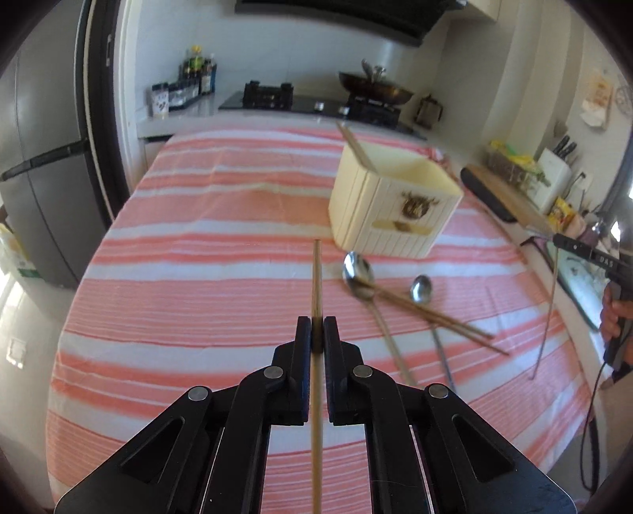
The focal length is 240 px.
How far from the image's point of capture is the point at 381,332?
266 mm

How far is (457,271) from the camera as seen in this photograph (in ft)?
1.204

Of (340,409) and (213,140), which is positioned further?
(213,140)

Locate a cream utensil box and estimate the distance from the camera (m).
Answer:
[392, 206], 0.288 m

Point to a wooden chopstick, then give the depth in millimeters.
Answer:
(317, 277), 154 millimeters

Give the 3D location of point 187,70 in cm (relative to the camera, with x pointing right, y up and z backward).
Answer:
(-53.5, 80.6, -69.0)

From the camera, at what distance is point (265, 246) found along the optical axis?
0.325m

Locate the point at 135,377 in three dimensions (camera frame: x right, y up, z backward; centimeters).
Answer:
(-17.5, -11.4, -17.1)

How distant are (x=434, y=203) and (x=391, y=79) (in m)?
1.160

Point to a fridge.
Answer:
(44, 178)

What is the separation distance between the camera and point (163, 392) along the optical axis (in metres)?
0.172

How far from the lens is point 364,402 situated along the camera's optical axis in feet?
0.214

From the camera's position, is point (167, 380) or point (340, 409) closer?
point (340, 409)

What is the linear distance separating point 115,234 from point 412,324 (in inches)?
17.86

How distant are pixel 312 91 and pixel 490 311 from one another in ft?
3.981

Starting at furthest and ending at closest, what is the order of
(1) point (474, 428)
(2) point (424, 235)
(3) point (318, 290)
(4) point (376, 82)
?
(4) point (376, 82) → (2) point (424, 235) → (3) point (318, 290) → (1) point (474, 428)

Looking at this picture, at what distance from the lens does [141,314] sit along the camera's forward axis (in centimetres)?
21.9

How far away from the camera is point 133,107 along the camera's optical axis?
0.454 meters

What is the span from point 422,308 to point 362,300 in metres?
0.082

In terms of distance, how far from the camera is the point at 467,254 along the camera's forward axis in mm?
408
